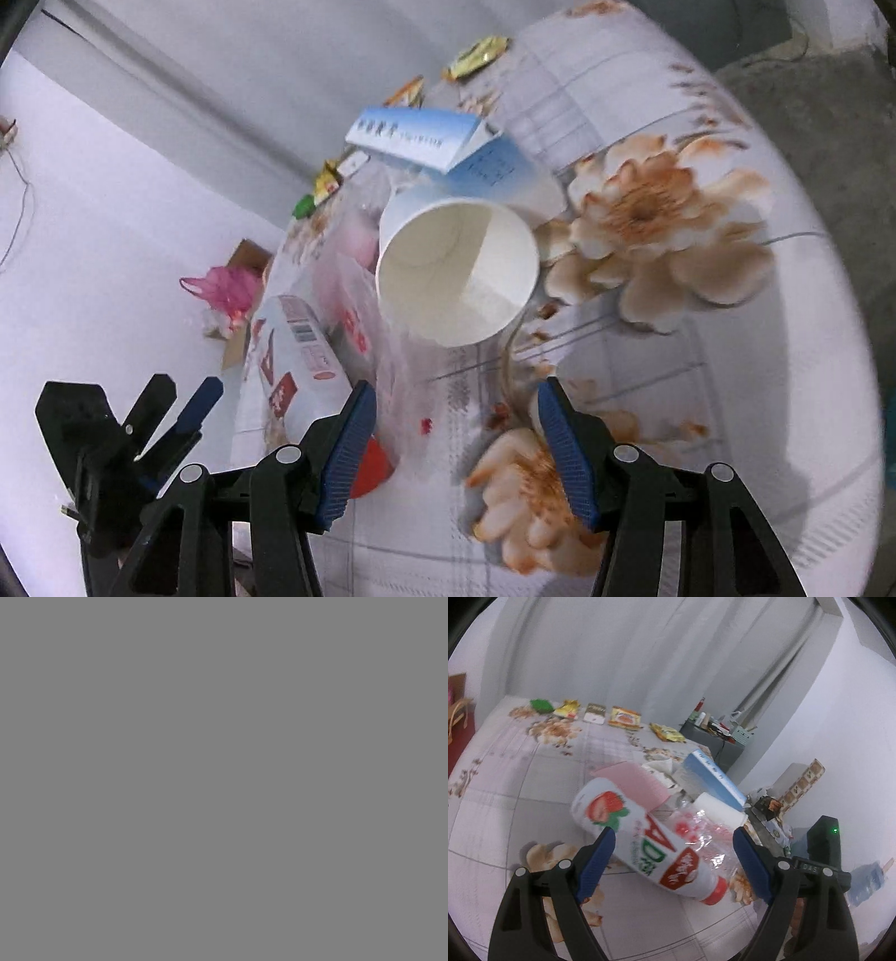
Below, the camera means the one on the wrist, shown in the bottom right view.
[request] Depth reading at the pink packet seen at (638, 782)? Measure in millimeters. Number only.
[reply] 261
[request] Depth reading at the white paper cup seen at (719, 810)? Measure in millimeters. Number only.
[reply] 254
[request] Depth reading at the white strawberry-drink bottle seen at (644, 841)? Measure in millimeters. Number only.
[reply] 153
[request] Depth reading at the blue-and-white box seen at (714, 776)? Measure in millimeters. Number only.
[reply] 284
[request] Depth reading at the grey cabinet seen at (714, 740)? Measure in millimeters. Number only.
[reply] 1141
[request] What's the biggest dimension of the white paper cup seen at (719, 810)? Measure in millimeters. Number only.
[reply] 84
